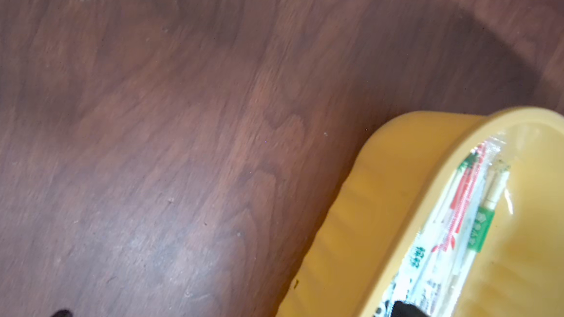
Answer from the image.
Quick check: fingertips to the yellow tray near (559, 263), along the approach axis, how far? -> about 7.9cm
left or right for the yellow tray -> right
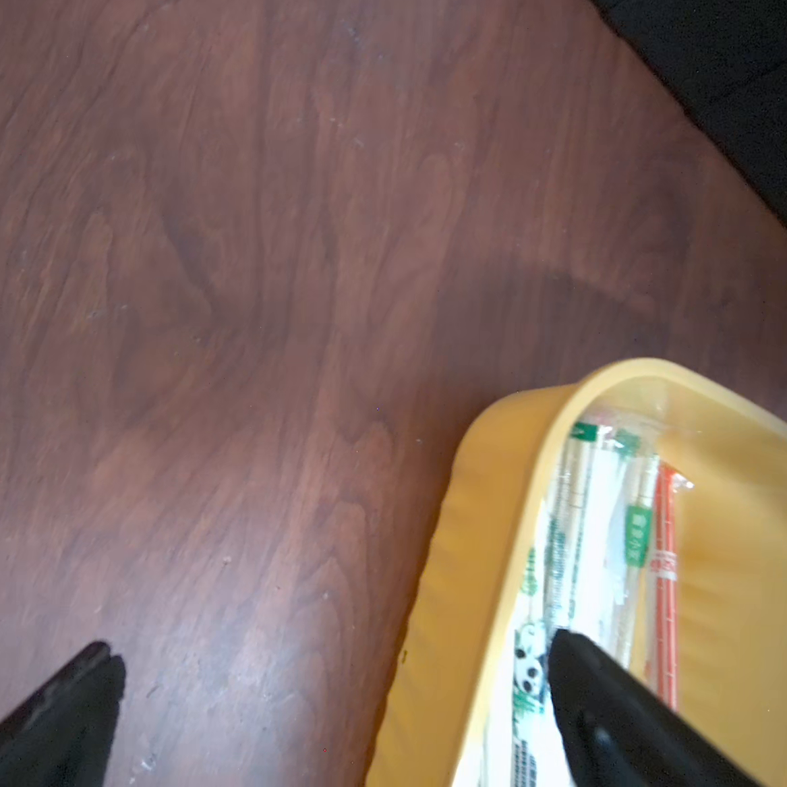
Quick check: fingertips to the yellow tray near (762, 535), along the approach axis, how far? -> about 9.3cm
left or right for the yellow tray -> right
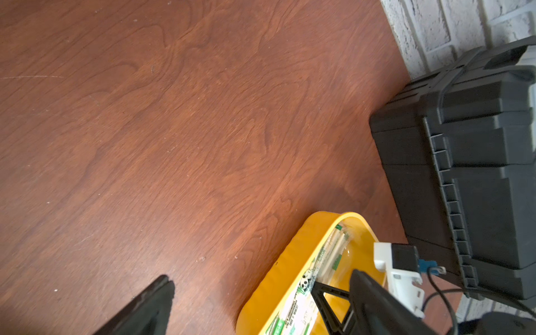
Quick check: fingertips to the yellow tray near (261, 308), along the approach axis, how far? -> about 7.2cm
left or right for the black toolbox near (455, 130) -> right
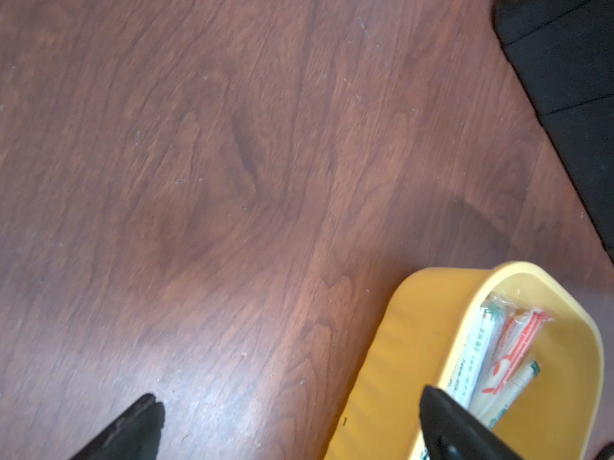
Quick check: fingertips to the yellow tray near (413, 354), along the approach axis, how far? -> about 4.7cm
left or right for the yellow tray -> right
